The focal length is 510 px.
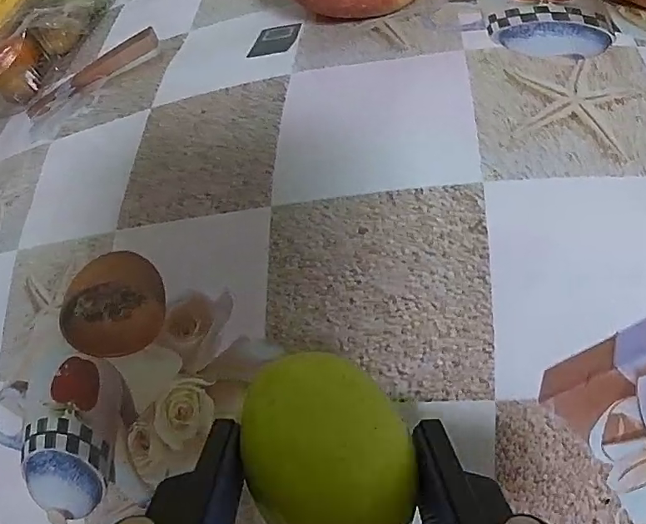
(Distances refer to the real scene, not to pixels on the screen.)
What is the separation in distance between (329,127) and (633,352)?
0.396ft

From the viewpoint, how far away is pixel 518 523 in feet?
0.240

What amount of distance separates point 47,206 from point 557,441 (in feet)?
0.742

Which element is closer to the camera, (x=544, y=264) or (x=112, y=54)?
(x=544, y=264)

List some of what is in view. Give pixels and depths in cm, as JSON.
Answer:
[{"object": "green fruit", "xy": [329, 455], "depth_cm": 9.7}, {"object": "patterned tablecloth", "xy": [384, 264], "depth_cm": 14.8}]

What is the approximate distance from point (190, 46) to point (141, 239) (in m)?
0.111

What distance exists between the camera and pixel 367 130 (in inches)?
6.62

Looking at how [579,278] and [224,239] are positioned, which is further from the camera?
[224,239]

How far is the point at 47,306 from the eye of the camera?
0.191m

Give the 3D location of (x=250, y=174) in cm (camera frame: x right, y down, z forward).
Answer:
(-2.6, -3.1, 17.7)

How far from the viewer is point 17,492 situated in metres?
0.162

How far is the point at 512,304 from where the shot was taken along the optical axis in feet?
0.430

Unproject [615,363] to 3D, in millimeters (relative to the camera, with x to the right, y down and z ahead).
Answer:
(77, 25, 116)

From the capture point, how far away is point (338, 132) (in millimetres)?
172

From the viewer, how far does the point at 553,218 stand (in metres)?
0.135

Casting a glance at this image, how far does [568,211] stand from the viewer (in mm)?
134

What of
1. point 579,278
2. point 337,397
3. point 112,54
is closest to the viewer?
point 337,397

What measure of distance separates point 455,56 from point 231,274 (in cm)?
11.2
